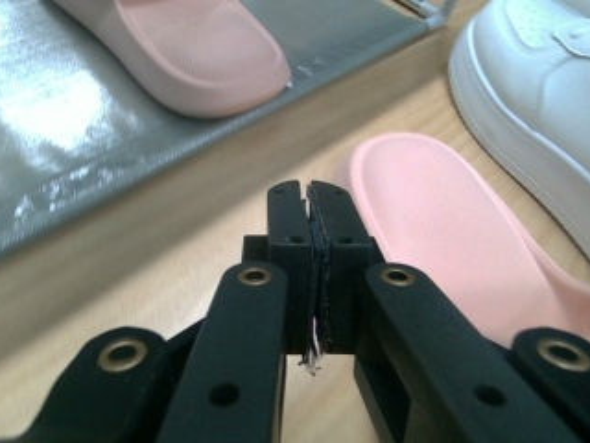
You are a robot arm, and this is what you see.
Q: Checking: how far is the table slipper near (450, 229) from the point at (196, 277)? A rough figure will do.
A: 12 centimetres
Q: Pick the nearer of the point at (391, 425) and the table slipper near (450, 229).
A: The point at (391, 425)
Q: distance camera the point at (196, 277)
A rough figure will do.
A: 19 centimetres
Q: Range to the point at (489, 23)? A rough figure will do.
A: 28 centimetres
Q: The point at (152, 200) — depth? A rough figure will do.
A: 21 centimetres
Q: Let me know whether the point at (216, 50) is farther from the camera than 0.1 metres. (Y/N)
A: Y
